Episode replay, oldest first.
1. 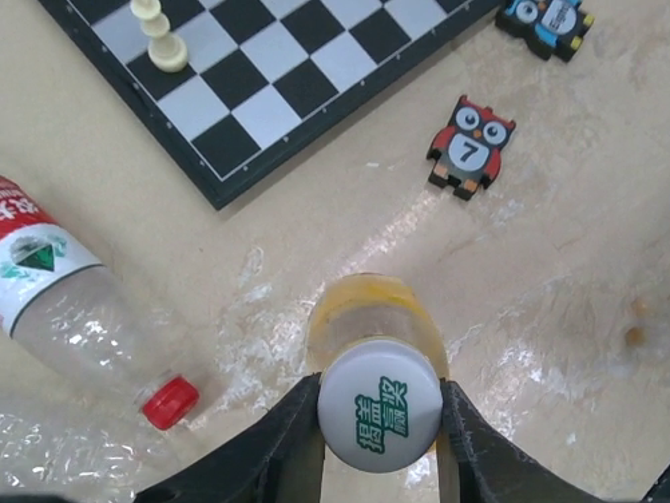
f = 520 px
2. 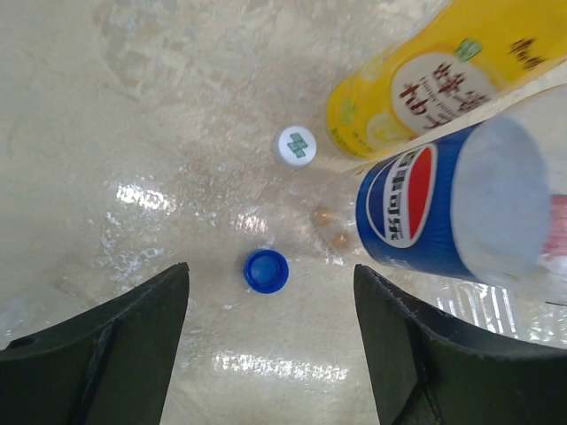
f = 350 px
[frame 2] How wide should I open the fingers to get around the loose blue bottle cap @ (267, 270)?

0.032 m.

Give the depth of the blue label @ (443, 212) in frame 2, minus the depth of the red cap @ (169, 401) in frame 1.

-0.178 m.

